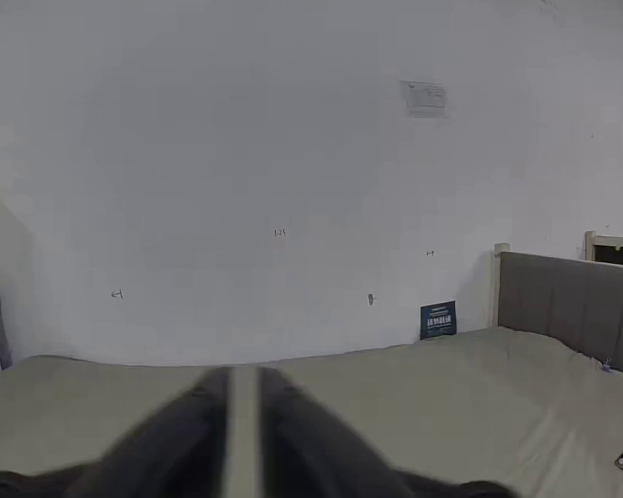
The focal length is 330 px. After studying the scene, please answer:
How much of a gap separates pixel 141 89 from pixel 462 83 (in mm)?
1392

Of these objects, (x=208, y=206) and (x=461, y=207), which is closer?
(x=208, y=206)

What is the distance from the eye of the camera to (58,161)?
100.8 centimetres

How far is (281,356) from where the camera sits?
1215 millimetres

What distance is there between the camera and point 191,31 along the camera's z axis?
1.065m

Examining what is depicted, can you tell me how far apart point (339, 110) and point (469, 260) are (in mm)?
830

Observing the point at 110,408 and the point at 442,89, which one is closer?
the point at 110,408

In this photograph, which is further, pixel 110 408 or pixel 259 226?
pixel 259 226

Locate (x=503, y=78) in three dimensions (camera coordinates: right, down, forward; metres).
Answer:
(1.011, -0.824, 1.345)

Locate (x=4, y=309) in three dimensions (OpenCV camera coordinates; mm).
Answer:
(-1338, 296, 994)

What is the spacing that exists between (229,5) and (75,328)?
1.503 meters

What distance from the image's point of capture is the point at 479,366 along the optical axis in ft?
3.079

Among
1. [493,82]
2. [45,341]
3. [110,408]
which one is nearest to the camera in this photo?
[110,408]

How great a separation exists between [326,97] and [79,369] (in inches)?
54.79

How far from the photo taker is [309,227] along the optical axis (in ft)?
3.960

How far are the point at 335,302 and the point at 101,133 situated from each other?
3.714ft

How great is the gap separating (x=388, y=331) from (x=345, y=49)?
115.6cm

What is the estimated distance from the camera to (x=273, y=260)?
3.905 ft

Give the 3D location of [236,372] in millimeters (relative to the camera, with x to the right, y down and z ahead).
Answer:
(-245, 425, 1051)

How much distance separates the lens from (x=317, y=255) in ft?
3.999

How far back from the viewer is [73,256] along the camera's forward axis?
1050mm

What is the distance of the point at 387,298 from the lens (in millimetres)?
1282

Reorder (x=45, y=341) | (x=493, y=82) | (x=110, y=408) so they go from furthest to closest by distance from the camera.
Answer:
(x=493, y=82) → (x=45, y=341) → (x=110, y=408)
